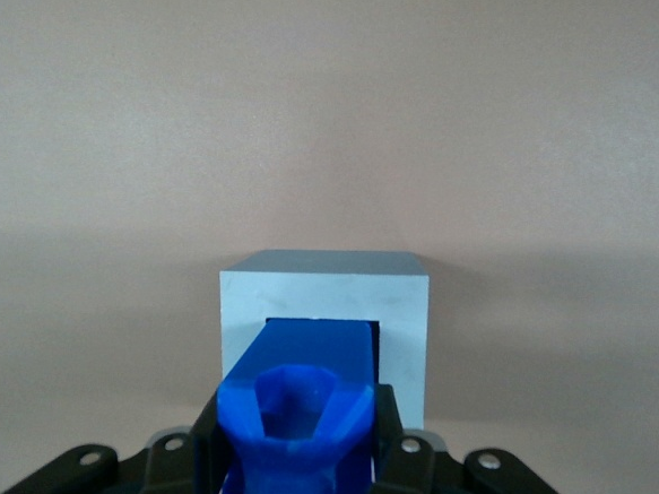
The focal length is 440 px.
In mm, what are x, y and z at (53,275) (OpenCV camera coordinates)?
(-178, 18, 282)

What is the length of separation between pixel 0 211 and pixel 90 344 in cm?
10.2

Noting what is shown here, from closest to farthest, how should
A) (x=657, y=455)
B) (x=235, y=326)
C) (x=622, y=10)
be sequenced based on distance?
(x=235, y=326) → (x=622, y=10) → (x=657, y=455)

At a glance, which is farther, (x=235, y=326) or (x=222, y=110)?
(x=222, y=110)

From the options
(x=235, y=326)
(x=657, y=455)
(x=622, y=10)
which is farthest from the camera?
(x=657, y=455)

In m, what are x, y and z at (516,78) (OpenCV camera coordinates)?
(0.107, -0.097, 0.246)

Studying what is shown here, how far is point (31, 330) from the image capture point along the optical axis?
0.945 ft

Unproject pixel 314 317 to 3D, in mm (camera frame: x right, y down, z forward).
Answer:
(-6, 30, 188)

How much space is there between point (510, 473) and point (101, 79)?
290 mm

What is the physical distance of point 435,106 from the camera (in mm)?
251

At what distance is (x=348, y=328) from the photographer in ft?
0.59

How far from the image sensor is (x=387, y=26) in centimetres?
24.8

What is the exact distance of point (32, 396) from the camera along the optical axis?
0.963ft

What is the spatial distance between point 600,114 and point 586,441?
0.653ft

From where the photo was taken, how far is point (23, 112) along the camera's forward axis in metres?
0.27

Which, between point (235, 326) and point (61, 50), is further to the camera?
point (61, 50)

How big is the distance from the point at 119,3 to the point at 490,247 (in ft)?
0.87

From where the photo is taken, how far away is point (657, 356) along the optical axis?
257mm

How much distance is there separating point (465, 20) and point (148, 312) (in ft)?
0.85

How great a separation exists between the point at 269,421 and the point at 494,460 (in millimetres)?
64

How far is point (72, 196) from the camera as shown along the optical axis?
275mm

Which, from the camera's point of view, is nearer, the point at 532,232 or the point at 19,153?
the point at 532,232

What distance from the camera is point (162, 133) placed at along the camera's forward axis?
10.47 inches
